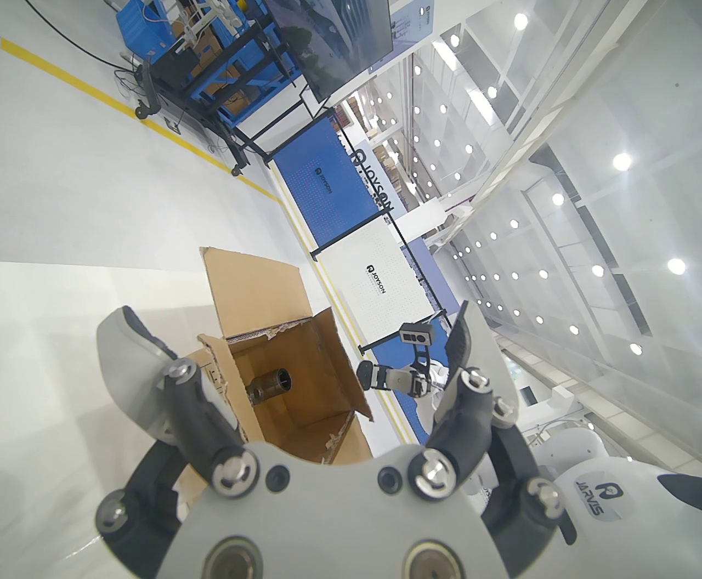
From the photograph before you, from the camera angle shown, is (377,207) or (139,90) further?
(377,207)

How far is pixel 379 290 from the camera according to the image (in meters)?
3.167

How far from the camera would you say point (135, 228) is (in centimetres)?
121.7

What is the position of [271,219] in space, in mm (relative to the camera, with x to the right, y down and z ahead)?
(-690, -810, 2820)

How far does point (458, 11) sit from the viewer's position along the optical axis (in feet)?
8.440

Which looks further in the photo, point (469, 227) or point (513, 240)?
point (469, 227)

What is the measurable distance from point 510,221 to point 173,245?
6.784 meters

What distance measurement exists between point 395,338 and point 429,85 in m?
5.167

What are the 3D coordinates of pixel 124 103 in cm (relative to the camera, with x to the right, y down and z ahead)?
(-133.6, -120.9, 154.3)

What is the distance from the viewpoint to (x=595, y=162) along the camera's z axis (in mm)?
3817

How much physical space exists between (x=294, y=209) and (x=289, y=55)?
1.651 m

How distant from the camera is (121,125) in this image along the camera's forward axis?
1.433 meters

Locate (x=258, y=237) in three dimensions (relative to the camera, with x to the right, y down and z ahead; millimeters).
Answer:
(-692, -503, 2330)

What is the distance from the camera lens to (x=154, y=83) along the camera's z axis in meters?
1.640

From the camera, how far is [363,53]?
83.79 inches

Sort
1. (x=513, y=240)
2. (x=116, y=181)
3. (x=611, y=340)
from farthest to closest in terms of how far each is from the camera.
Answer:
(x=513, y=240)
(x=611, y=340)
(x=116, y=181)

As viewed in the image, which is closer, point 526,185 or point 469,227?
point 526,185

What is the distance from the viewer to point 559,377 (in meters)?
6.108

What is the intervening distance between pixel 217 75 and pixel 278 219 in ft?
4.461

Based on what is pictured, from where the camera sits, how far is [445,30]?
9.034 ft

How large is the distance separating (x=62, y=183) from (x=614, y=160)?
6.092 m

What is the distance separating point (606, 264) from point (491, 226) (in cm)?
266.5

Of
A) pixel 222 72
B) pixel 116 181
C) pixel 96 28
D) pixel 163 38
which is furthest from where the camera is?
pixel 222 72
